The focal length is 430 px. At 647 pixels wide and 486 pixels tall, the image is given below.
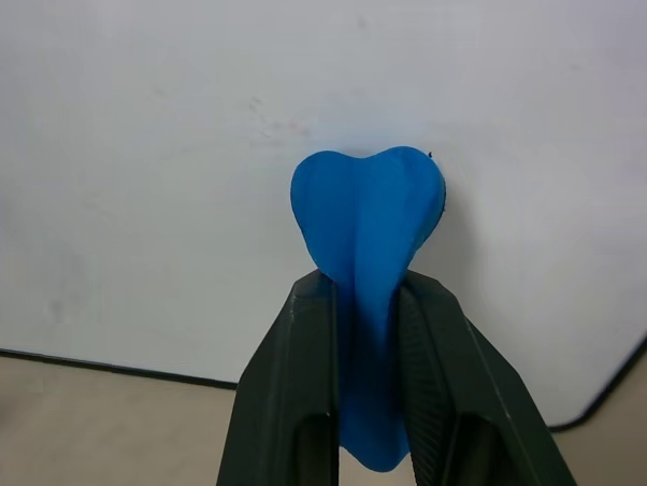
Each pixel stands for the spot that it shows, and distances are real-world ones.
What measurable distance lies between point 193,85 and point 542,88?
0.251 feet

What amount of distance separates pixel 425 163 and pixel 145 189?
7.4 centimetres

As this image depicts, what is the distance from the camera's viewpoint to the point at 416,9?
0.273 ft

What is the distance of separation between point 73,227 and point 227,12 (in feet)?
0.262

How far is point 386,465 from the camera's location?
3.55 inches

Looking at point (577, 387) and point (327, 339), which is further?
point (577, 387)

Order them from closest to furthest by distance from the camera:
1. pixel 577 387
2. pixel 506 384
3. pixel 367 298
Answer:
pixel 506 384 → pixel 367 298 → pixel 577 387

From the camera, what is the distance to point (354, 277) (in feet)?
0.289

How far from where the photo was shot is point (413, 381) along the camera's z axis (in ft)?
0.241

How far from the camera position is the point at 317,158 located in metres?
0.100

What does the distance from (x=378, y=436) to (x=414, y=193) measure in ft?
0.168

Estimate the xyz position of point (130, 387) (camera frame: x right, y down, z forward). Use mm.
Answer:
(-74, 56, 161)

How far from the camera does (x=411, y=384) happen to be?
7.5cm

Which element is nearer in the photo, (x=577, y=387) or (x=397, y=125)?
(x=397, y=125)

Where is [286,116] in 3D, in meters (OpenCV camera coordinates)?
(-0.009, -0.030, 0.099)

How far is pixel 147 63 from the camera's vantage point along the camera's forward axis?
0.311 ft

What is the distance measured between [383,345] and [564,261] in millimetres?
58

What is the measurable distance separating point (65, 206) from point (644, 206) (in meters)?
0.152

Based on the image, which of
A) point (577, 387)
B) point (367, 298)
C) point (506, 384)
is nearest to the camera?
point (506, 384)

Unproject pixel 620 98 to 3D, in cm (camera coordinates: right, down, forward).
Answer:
(6.1, -3.0, 8.8)

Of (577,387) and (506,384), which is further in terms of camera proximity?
(577,387)

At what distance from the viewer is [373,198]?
0.302ft

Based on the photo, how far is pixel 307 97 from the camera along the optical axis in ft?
0.313
